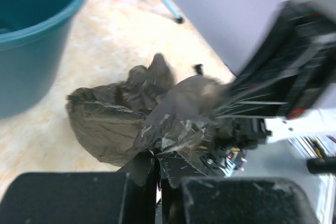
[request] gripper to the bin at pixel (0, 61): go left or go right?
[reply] Left.
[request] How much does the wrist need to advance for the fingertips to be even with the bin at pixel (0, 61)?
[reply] ~5.4 centimeters.
